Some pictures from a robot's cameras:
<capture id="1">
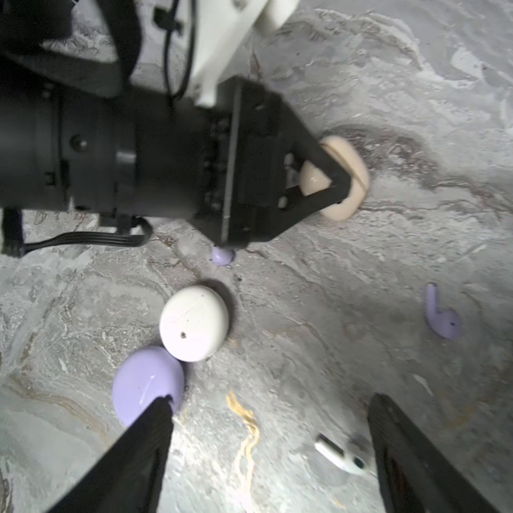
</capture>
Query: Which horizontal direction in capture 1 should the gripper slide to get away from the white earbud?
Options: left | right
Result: left
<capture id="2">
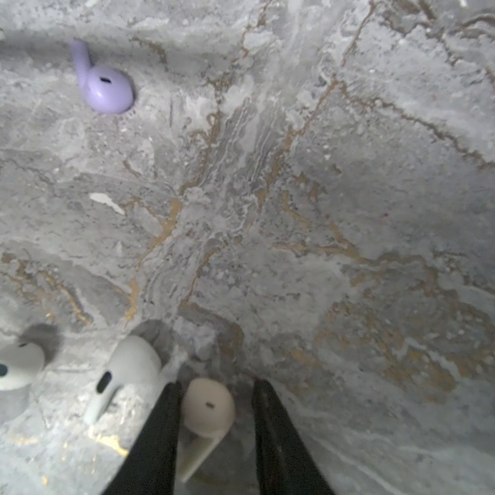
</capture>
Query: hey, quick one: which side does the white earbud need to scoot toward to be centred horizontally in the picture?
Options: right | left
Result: right
